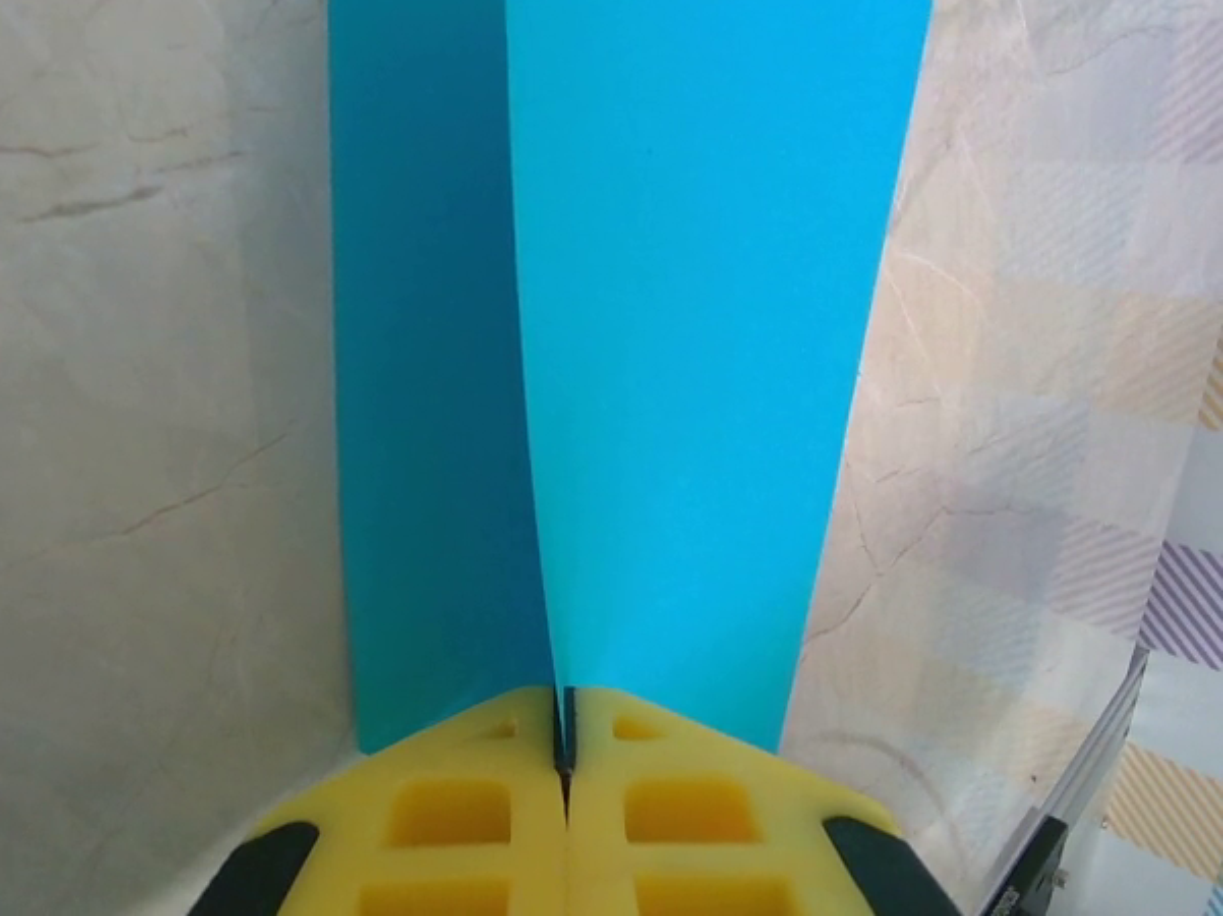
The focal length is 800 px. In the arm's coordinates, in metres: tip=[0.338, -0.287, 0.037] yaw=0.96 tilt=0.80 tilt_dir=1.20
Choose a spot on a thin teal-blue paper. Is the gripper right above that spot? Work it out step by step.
Thin teal-blue paper: at (709, 90)
Spot straight below the gripper: (506, 695)
Gap right in the image ≈ 0.032 m
Gap up in the image ≈ 0.073 m
Image right, in the arm's axes = (cos(yaw), sin(yaw)) = (cos(0.96), sin(0.96)) = (0.574, 0.819)
Image up, in the arm's axes = (-sin(yaw), cos(yaw)) = (-0.819, 0.574)
Move = gap right × image right + gap up × image up = 0.032 × (0.574, 0.819) + 0.073 × (-0.819, 0.574) = (-0.041, 0.068) m
Target = tip + move = (0.338, -0.287) + (-0.041, 0.068) = (0.297, -0.219) m
Distance to move = √((-0.041)² + 0.068²) = 0.079 m
Lined up (within 0.02 m)? 0.079 ≥ 0.02, so no
